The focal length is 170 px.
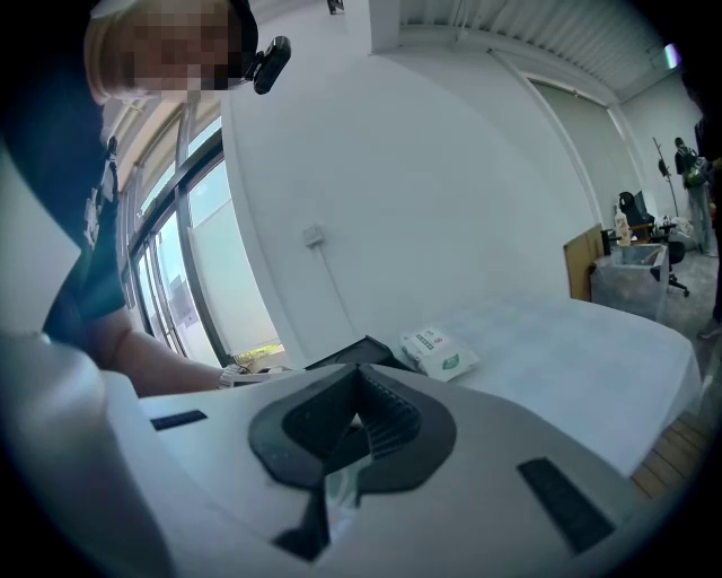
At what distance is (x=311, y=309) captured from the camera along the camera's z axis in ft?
2.621

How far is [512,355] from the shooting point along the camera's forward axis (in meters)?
0.249

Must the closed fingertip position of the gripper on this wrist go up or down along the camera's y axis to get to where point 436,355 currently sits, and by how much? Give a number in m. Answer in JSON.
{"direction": "down", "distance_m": 0.081}

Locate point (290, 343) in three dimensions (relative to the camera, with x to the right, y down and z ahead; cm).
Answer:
(-36.4, 29.9, 81.3)

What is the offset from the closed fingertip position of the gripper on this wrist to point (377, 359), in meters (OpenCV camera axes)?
(0.041, 0.104, 0.237)

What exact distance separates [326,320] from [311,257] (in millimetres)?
303

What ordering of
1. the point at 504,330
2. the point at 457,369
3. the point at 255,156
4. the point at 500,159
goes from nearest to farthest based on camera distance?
the point at 457,369 < the point at 504,330 < the point at 500,159 < the point at 255,156

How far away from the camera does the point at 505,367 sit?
234 millimetres

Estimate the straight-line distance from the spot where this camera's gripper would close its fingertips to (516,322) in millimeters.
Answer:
442

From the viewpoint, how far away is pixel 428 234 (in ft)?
2.353

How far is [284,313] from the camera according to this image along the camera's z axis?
805 millimetres

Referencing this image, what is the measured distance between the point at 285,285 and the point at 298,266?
0.112 metres

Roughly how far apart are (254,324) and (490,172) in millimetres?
1810

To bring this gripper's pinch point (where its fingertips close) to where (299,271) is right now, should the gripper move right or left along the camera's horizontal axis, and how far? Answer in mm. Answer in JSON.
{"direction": "left", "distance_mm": 289}

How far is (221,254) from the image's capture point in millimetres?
1159

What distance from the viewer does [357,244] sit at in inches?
29.61

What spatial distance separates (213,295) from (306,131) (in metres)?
1.430

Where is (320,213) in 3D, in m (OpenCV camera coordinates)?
(-0.189, -0.335, 0.752)

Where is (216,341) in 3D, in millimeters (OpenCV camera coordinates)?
(-1295, 500, 1208)

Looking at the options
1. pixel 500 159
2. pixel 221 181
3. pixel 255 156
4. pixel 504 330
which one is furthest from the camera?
pixel 221 181

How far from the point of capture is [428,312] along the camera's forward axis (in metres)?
0.750

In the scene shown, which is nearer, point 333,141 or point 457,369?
point 457,369

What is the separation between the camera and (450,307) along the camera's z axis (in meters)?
0.738

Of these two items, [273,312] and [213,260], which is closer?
[273,312]

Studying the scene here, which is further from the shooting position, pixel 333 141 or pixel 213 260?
pixel 213 260

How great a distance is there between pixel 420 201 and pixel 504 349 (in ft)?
2.191

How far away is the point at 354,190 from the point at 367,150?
22.0 cm
